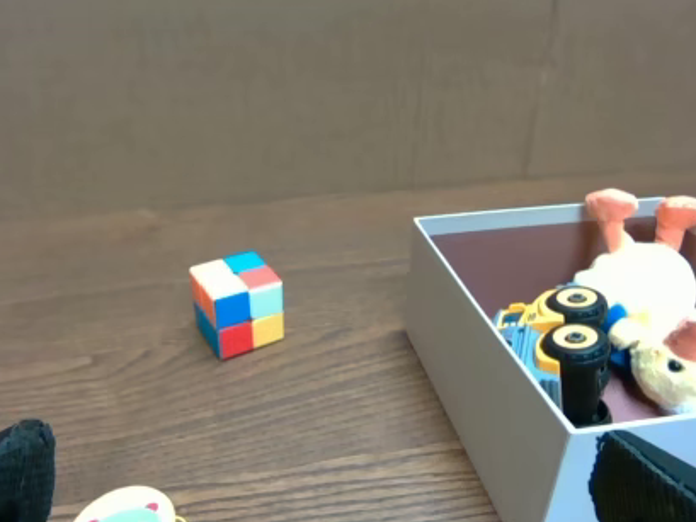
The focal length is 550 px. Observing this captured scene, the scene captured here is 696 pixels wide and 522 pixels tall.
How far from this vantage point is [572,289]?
0.346m

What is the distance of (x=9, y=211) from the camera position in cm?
55.6

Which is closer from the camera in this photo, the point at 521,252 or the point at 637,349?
the point at 637,349

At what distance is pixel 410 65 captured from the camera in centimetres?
57.9

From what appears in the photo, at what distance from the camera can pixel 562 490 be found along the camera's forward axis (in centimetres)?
22.5

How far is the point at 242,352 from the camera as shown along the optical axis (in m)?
0.384

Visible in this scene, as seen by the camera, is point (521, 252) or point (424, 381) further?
point (521, 252)

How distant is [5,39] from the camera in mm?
480

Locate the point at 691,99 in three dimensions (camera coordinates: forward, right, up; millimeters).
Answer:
(677, 415, 196)

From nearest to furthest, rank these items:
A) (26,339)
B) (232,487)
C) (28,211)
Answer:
(232,487) < (26,339) < (28,211)

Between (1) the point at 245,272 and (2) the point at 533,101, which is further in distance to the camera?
(2) the point at 533,101

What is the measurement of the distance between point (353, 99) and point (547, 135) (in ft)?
0.794

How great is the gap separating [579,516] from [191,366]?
24.7cm

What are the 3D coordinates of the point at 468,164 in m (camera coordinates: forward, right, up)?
(0.653, 0.141, 0.114)

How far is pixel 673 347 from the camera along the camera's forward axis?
331mm

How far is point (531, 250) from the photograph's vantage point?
1.309 ft

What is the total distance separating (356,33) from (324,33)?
0.033 metres

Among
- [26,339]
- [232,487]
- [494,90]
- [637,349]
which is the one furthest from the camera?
[494,90]

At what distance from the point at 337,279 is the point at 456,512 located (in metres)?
0.229

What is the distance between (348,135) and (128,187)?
9.47 inches

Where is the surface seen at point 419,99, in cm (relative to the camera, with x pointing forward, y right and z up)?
(59.9, 7.7, 17.5)

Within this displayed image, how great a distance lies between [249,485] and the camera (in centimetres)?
29.2

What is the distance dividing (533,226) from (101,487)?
31.3cm
